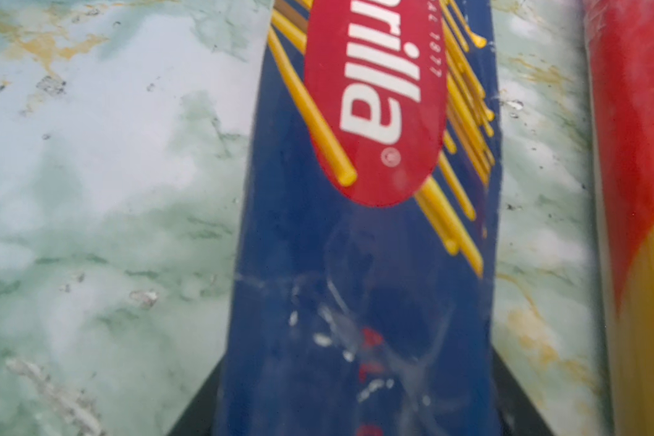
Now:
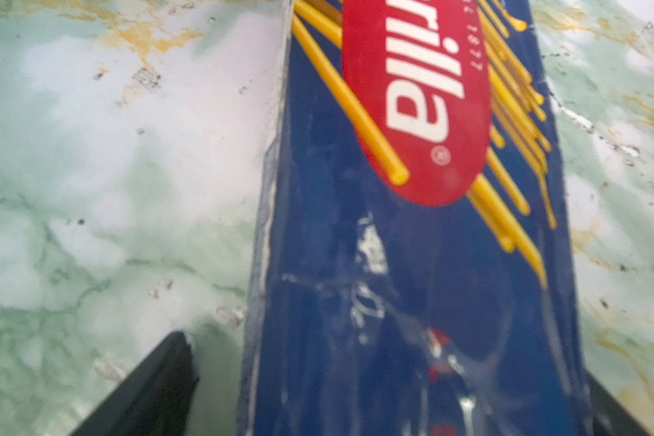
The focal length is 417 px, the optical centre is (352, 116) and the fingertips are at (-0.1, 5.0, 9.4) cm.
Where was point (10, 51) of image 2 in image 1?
out of view
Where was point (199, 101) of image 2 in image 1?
[107, 101]
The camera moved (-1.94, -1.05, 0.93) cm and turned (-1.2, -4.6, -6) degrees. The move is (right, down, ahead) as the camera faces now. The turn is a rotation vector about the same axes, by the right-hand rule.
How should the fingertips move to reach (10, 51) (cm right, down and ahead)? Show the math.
Same point in image 1: out of view, so can't triangulate
Estimated depth ≈ 13.7 cm
Right of the camera ≈ -11.4 cm
Down from the camera ≈ -2.0 cm
Offset = (right, down, depth) − fingertips = (-11.4, -2.0, 13.7) − (-0.1, 5.0, 9.4) = (-11.3, -7.0, 4.3) cm
Would closing now pinch that exact spot? no
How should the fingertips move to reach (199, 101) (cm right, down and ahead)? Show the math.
Same point in image 1: (107, 101)
Lens distortion: small
Without the rotation = (107, 101) rotated by (1.2, 4.6, 6) degrees = (153, 70)
Disparity in x = 153 − 199 = -46 px
Pixels from centre = 153 − 352 = -199 px
Depth = (focal length × move right − pixels from centre × move ahead) / disparity = (417 × (-1.94) − (-199) × 0.93) / (-46) = (-808.98 − (-185.07)) / (-46) = -623.91 / (-46) = 13.6 cm
Right of the camera = (x − centre x) × depth / focal length = (199 − 352) × 13.6 / 417 = -5.0 cm
Down from the camera = (y − centre y) × depth / focal length = (101 − 116) × 13.6 / 417 = -0.5 cm
Offset = (right, down, depth) − fingertips = (-5.0, -0.5, 13.6) − (-0.1, 5.0, 9.4) = (-4.9, -5.5, 4.2) cm
Would closing now pinch that exact spot? no
